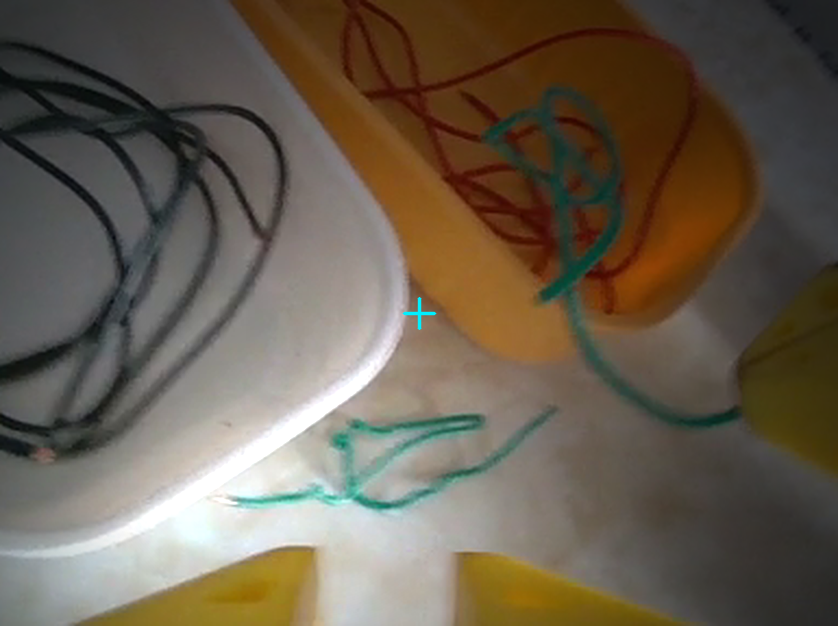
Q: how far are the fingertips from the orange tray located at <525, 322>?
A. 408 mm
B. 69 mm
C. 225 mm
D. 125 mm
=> C
